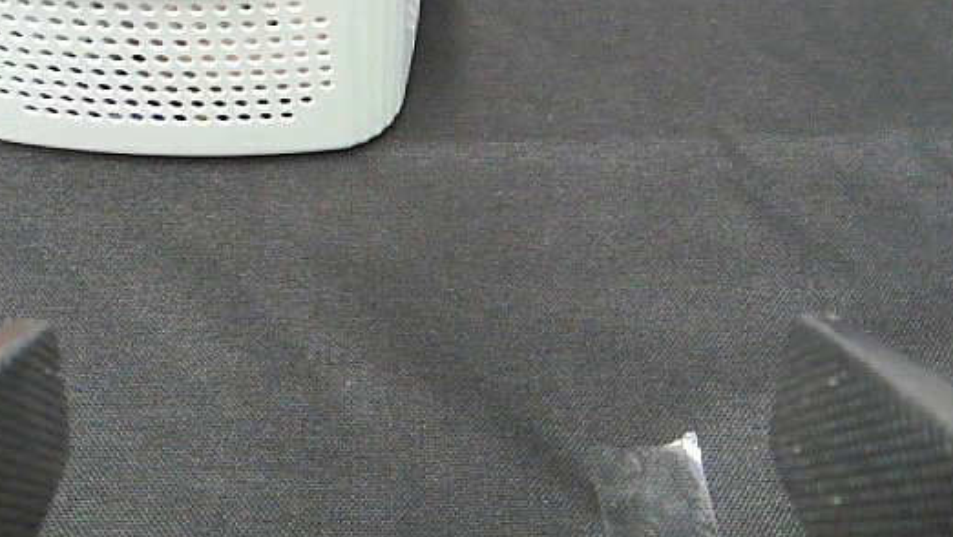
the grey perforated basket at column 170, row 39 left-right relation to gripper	left
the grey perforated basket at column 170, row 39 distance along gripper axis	27.4 centimetres
